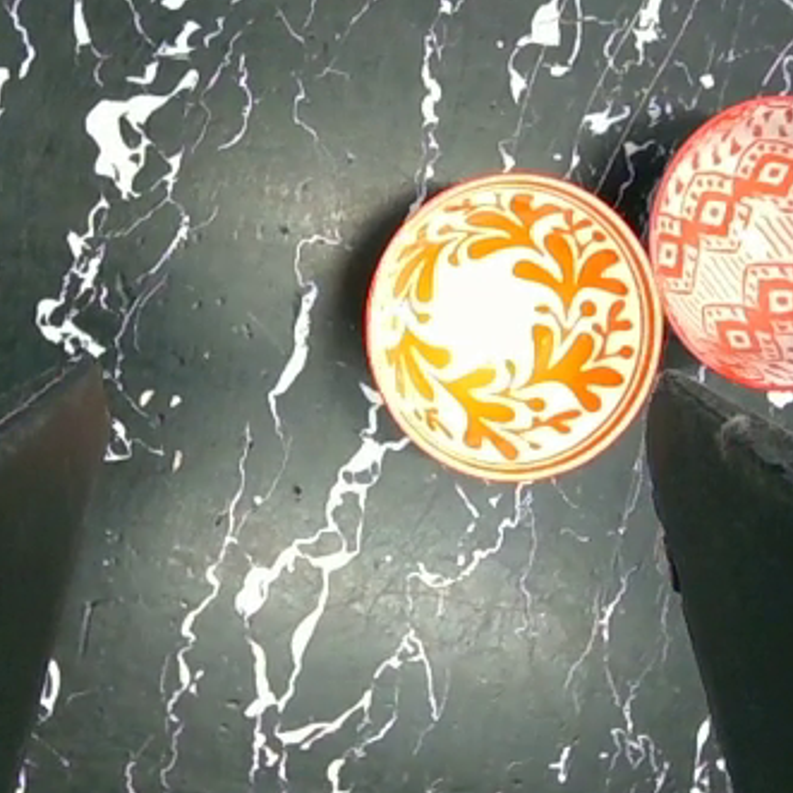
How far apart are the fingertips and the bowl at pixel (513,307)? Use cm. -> 24.8
